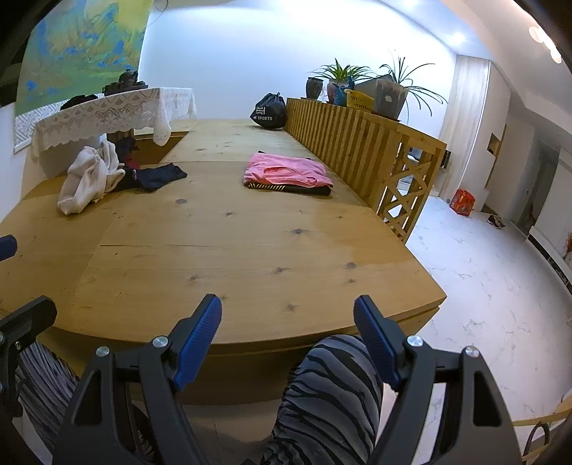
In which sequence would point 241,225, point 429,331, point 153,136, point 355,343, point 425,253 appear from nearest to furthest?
point 355,343, point 241,225, point 153,136, point 429,331, point 425,253

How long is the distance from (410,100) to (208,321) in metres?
3.025

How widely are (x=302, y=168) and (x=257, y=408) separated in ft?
2.572

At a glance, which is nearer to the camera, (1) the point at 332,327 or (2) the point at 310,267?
(1) the point at 332,327

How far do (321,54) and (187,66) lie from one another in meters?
1.279

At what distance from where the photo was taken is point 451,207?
92.39 inches

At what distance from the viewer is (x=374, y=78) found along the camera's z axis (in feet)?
2.231

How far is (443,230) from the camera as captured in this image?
175.1cm

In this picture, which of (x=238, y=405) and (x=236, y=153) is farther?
(x=236, y=153)

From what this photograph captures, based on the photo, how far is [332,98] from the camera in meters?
0.994

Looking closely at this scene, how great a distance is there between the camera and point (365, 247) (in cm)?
46.9

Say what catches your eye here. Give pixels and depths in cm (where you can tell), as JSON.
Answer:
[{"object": "wall painting", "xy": [82, 39]}, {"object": "basket", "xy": [358, 97], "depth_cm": 75.1}, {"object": "lace tablecloth", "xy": [107, 111]}, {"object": "black drawstring bag", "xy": [270, 113], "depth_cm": 142.2}, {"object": "navy-dark garment", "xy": [157, 177], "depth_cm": 55.7}, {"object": "platform", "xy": [250, 250], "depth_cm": 39.8}]

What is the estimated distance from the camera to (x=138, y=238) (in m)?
0.367

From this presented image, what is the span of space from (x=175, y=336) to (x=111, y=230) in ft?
1.483

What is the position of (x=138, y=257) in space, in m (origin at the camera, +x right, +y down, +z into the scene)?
(-0.270, 0.033, 0.330)

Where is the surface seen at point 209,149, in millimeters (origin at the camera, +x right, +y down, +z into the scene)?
(-351, -399, 885)

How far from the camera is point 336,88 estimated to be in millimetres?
886

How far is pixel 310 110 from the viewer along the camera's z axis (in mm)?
1080
